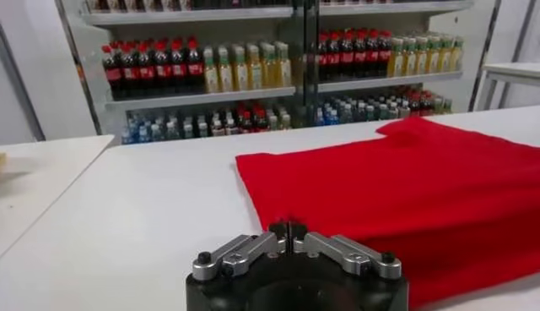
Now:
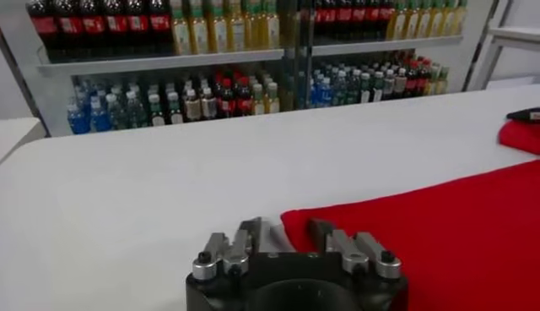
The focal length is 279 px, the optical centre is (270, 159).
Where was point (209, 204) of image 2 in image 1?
[208, 177]
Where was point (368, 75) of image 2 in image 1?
[372, 107]
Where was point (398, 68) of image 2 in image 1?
[402, 100]
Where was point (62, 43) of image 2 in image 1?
[123, 86]
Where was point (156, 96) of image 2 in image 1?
[190, 126]
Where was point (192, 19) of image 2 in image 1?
[220, 65]
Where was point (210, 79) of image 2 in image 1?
[234, 112]
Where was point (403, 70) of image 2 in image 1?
[406, 102]
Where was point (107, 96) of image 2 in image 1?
[152, 126]
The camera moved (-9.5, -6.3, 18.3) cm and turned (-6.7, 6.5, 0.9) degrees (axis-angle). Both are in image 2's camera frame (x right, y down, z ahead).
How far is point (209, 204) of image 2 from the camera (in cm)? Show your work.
Match in image 1: (208, 177)
Lens distortion: small
Without the rotation = (208, 177) rotated by (6.7, -6.5, -0.9) degrees = (174, 146)
Shift in y = 146 − 204 = -58 px
Pixels from centre = 146 − 159 = -13 px
Depth = (focal length × move down − pixels from centre × move ahead) ÷ shift = (279 × (-6.3) − (-13) × 18.3) ÷ (-58) = (-1757.7 − (-237.9)) ÷ (-58) = -1519.8 ÷ (-58) = 26.2 cm
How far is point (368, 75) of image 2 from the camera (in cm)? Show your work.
Match in image 1: (372, 107)
Lens distortion: small
Without the rotation = (372, 107) rotated by (6.7, -6.5, -0.9) degrees = (339, 73)
Shift in x = 339 − 368 = -29 px
Pixels from centre = 339 − 270 = 69 px
Depth = (focal length × move right − pixels from centre × move ahead) ÷ shift = (279 × (-9.5) − 69 × 18.3) ÷ (-29) = (-2650.5 − 1262.7) ÷ (-29) = -3913.2 ÷ (-29) = 134.9 cm
